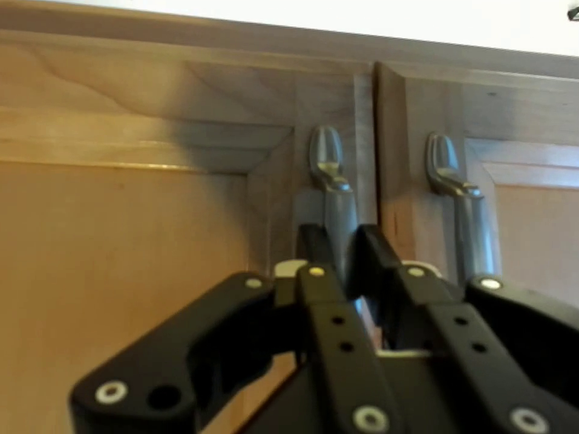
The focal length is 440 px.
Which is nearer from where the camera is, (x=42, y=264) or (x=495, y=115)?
(x=42, y=264)

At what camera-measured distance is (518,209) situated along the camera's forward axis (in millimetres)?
225

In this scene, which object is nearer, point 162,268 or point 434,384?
point 434,384

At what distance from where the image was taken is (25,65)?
0.592 feet

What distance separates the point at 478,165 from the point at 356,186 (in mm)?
62

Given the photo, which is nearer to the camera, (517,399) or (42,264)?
(517,399)

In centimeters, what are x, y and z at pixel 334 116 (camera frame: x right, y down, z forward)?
(2.1, -4.6, 20.5)

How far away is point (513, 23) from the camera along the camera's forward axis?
666 mm

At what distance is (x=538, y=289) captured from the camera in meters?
0.217

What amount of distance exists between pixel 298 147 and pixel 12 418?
15.8 cm

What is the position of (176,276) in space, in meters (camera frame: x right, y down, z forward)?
(-0.048, 0.025, 0.187)

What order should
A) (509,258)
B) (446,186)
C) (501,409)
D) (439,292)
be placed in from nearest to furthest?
1. (501,409)
2. (439,292)
3. (446,186)
4. (509,258)

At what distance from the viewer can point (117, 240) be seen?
18.5cm

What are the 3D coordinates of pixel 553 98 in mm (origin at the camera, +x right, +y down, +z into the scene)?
(132, -59, 232)

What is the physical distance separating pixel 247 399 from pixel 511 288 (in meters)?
0.107

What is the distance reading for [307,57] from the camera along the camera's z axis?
21.2 centimetres

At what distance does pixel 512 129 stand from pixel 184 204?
0.161 metres

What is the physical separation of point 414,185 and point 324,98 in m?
0.057

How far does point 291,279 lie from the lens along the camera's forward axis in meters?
0.133

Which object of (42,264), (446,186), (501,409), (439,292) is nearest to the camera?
(501,409)

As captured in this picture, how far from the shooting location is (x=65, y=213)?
0.183m

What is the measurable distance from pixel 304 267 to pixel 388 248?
33 millimetres

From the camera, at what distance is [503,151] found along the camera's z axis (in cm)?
22.1
